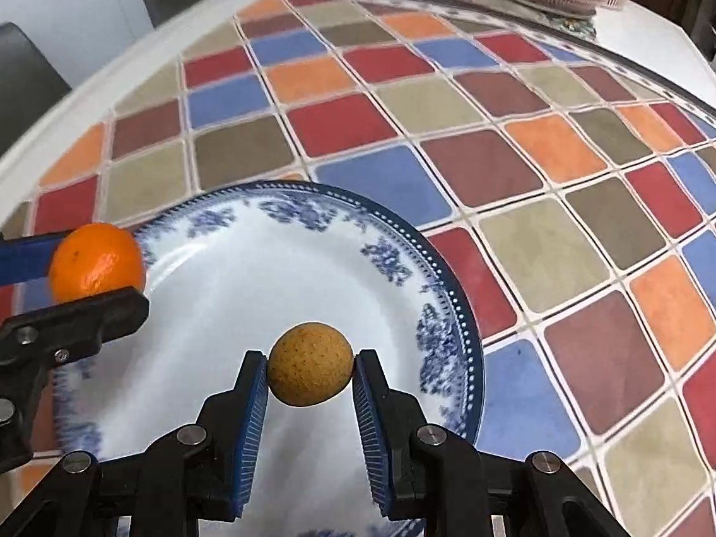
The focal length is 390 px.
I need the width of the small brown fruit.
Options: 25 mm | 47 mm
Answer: 25 mm
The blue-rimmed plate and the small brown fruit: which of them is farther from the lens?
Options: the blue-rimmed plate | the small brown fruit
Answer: the blue-rimmed plate
